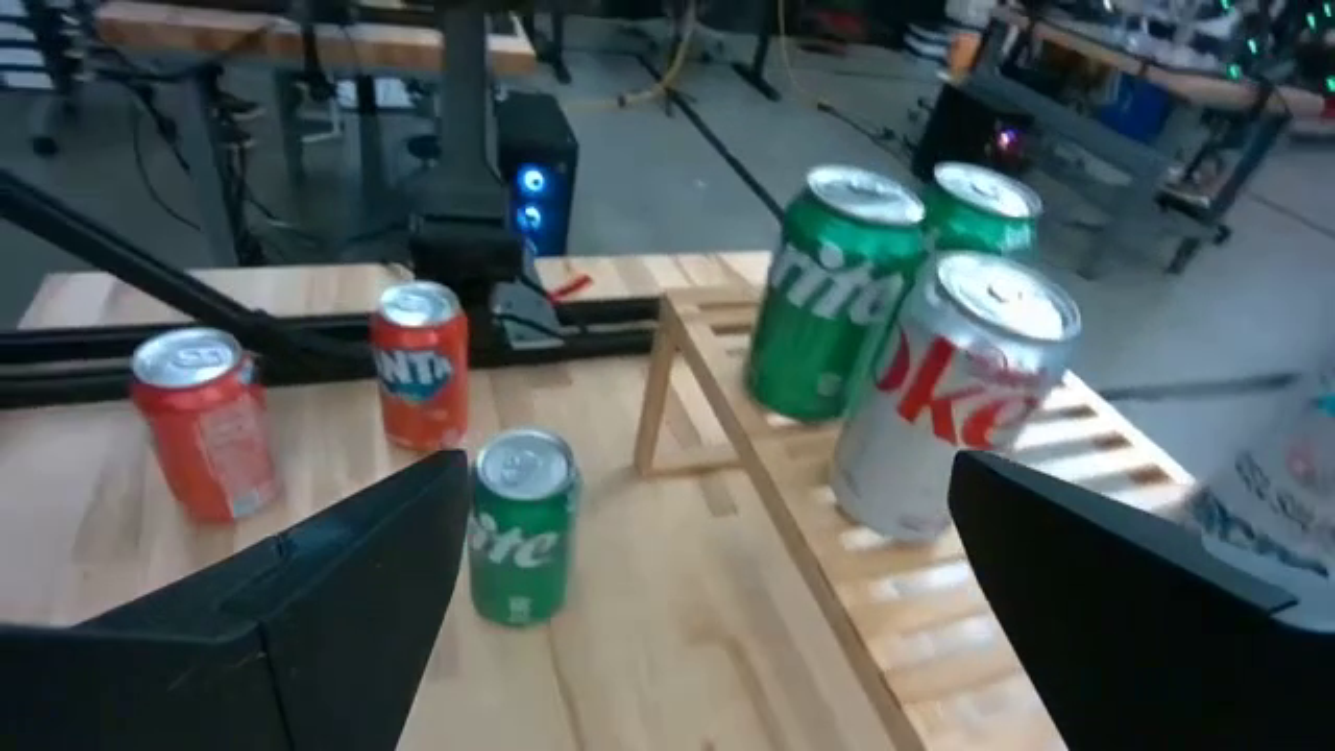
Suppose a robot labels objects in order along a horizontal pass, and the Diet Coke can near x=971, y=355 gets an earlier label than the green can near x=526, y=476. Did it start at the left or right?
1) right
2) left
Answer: 1
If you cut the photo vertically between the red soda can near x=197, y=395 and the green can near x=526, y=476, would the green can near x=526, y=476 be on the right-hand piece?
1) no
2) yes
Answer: 2
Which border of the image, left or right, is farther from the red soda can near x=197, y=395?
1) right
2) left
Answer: 1
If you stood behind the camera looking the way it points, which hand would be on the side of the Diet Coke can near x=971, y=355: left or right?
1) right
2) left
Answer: 1
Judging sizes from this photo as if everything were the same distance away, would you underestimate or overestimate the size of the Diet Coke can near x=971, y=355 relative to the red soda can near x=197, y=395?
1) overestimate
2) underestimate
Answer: 1
